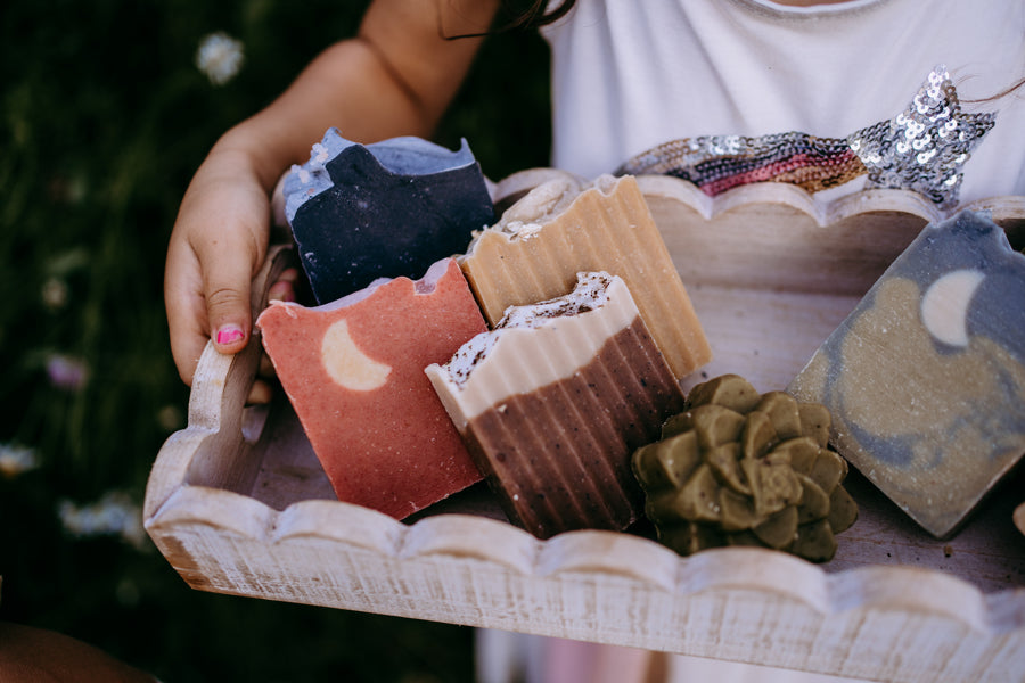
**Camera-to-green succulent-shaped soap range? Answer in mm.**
Roughly 242 millimetres

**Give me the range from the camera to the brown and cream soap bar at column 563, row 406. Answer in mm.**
Roughly 264 millimetres

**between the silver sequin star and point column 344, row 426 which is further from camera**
The silver sequin star

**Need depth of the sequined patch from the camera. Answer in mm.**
Roughly 334 millimetres

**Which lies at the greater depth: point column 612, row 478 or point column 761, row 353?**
Point column 761, row 353

